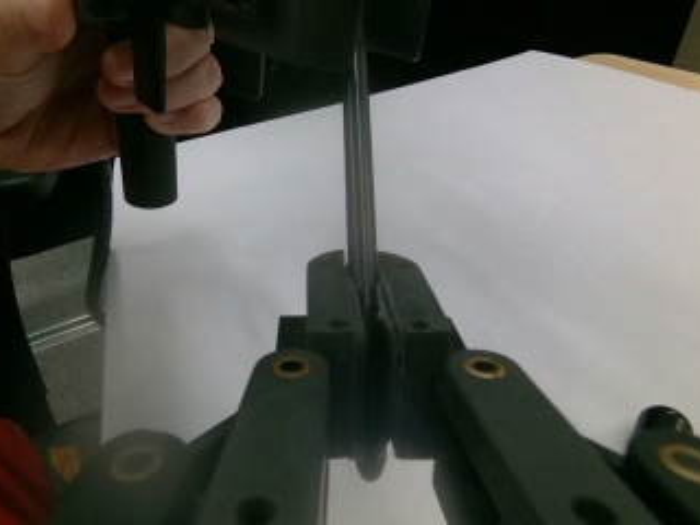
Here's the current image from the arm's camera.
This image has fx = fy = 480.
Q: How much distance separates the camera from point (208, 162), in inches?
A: About 17.0 inches.
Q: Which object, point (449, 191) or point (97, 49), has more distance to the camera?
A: Point (449, 191).
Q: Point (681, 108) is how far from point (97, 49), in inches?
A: About 17.0 inches.
